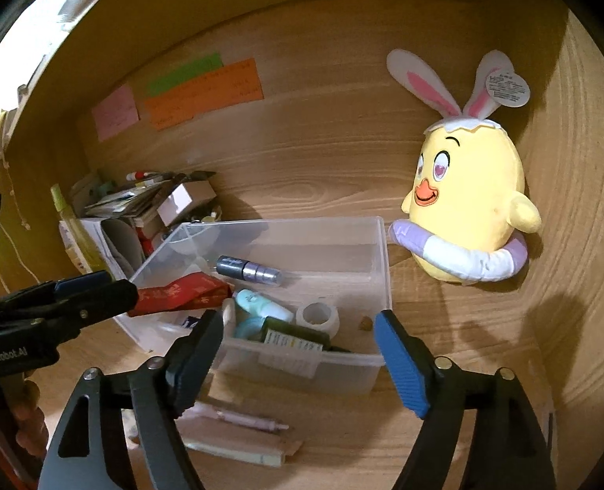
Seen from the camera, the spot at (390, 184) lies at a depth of 32.8 cm.
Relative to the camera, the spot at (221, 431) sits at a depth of 14.2 cm.
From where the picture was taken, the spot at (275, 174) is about 35.4 cm away.
